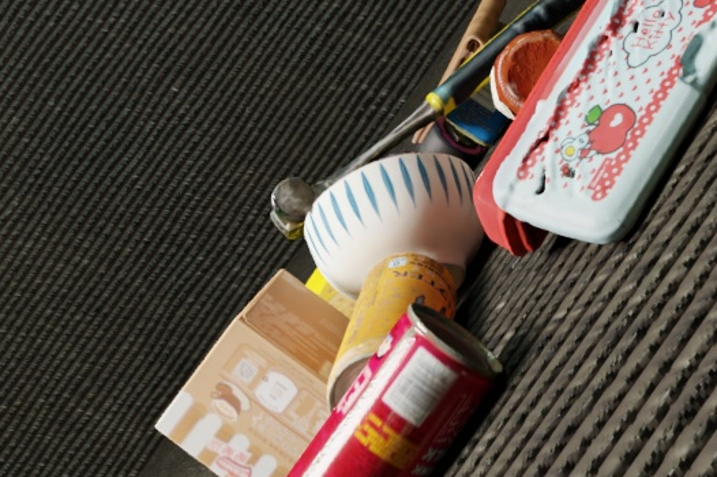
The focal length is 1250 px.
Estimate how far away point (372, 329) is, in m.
0.657
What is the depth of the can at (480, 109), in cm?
111.1
